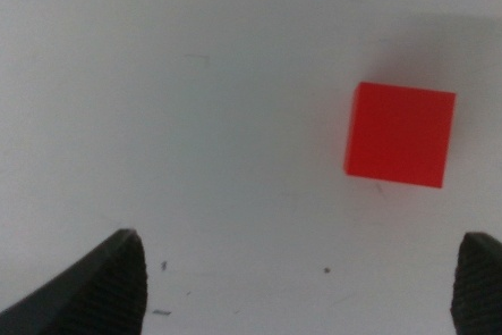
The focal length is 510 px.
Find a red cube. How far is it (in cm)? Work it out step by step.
Position in the image: (401, 119)
Opposite edges: (351, 126), (447, 140)
Size in pixels = √((447 − 351)² + (140 − 126)²) = 97 px
Physical size ≈ 4.9 cm
Distance = focal length × physical size ÷ size in pixels = 510 × 4.9 ÷ 97 = 25.8 cm
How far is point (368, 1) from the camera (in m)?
0.315
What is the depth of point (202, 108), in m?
0.324
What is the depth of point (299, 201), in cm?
31.6
